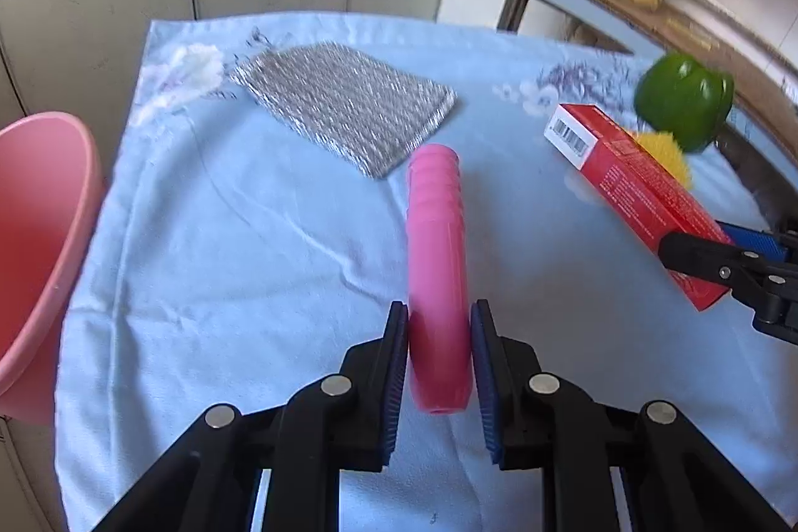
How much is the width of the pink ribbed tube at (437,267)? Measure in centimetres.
I'd put it at 2.1 centimetres.

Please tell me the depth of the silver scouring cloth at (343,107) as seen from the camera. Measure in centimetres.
The camera is 22.7 centimetres from the silver scouring cloth at (343,107).

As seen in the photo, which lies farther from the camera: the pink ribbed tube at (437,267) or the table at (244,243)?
The table lies farther out.

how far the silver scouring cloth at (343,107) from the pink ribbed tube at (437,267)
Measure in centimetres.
Looks like 14.0 centimetres.

